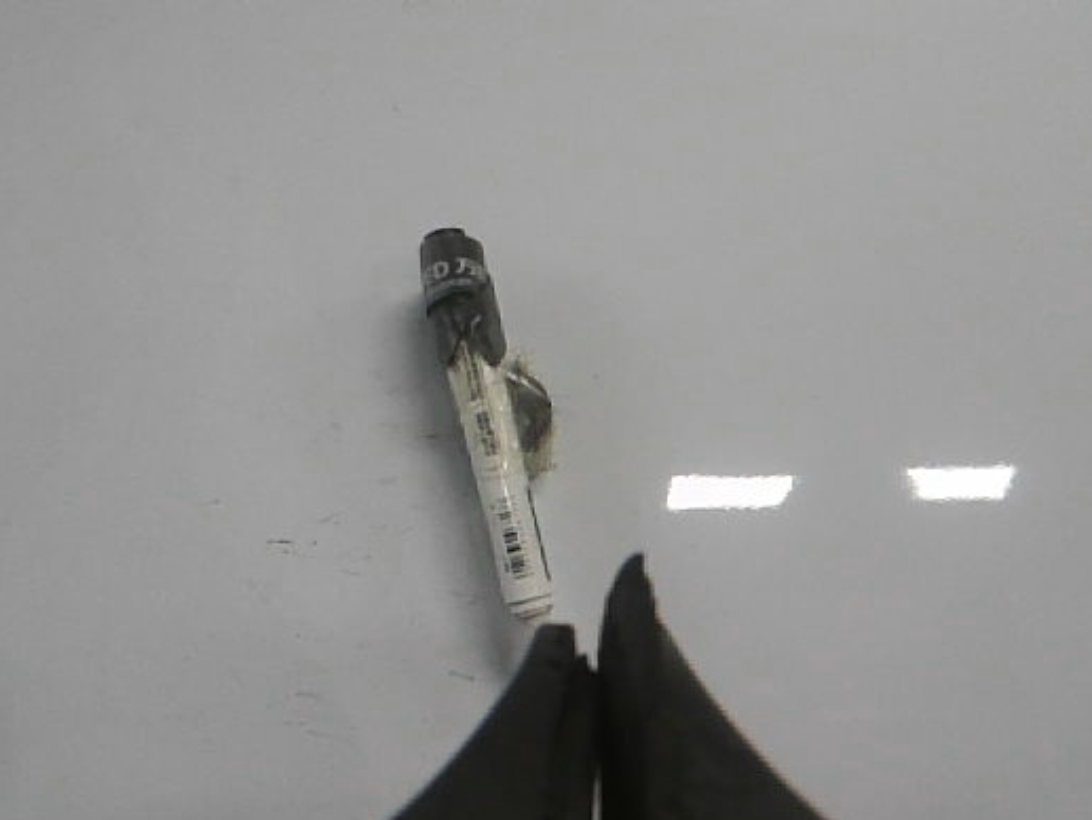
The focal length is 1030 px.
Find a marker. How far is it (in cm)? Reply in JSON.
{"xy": [461, 296], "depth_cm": 30.0}
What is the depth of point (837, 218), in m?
0.335
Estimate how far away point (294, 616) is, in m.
0.322
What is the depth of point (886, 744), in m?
0.320
